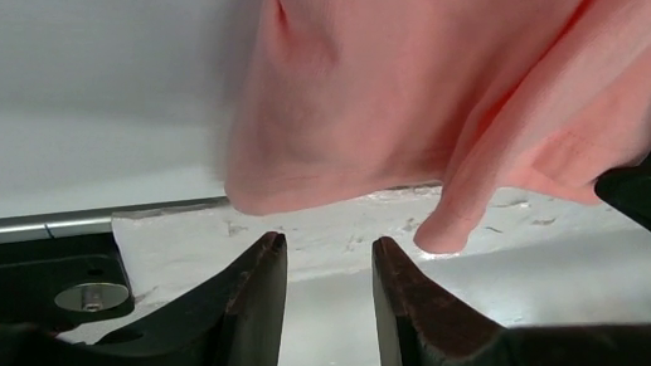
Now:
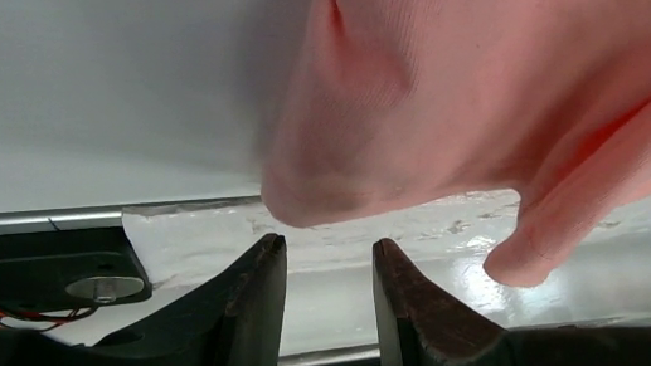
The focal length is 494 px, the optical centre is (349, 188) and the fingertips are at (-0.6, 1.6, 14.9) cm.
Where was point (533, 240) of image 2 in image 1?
[452, 205]
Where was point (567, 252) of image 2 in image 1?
[481, 213]
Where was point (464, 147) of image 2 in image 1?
[392, 134]
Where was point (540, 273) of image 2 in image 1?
[461, 236]
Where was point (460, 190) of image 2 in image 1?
[397, 182]
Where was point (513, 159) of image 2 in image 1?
[435, 147]
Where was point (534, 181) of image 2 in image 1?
[450, 163]
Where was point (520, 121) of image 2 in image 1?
[434, 111]
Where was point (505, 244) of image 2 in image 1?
[432, 217]
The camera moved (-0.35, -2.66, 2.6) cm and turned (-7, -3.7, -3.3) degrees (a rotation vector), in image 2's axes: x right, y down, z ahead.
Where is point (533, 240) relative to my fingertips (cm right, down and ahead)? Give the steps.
Match in image 1: (452, 205)
Lens distortion: small
Corrected for the turn = (452, 205) rotated by (7, 3.7, 3.3) degrees = (487, 151)
Shift in y = 151 - 240 = -89 px
Pixels from centre = 151 - 188 = -37 px
Depth = (focal length · move down - pixels from centre · move ahead) / shift = (494 · (-2.66) - (-37) · 2.6) / (-89) = (-1314.04 - (-96.2)) / (-89) = -1217.84 / (-89) = 13.7 cm
Right of the camera = (x - centre x) · depth / focal length = (533 - 349) · 13.7 / 494 = 5.1 cm
Down from the camera = (y - centre y) · depth / focal length = (240 - 188) · 13.7 / 494 = 1.4 cm
Offset = (right, down, depth) - fingertips = (5.1, 1.4, 13.7) - (-0.6, 1.6, 14.9) = (5.7, -0.2, -1.2) cm
Between the fingers? no
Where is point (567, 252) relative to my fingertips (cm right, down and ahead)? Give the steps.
Match in image 1: (481, 213)
Lens distortion: small
Corrected for the turn = (481, 213) rotated by (7, 3.7, 3.3) degrees = (516, 161)
Shift in y = 161 - 252 = -91 px
Pixels from centre = 161 - 188 = -27 px
Depth = (focal length · move down - pixels from centre · move ahead) / shift = (494 · (-2.66) - (-27) · 2.6) / (-91) = (-1314.04 - (-70.2)) / (-91) = -1243.84 / (-91) = 13.7 cm
Right of the camera = (x - centre x) · depth / focal length = (567 - 349) · 13.7 / 494 = 6.0 cm
Down from the camera = (y - centre y) · depth / focal length = (252 - 188) · 13.7 / 494 = 1.8 cm
Offset = (right, down, depth) - fingertips = (6.0, 1.8, 13.7) - (-0.6, 1.6, 14.9) = (6.6, 0.2, -1.2) cm
Between the fingers? no
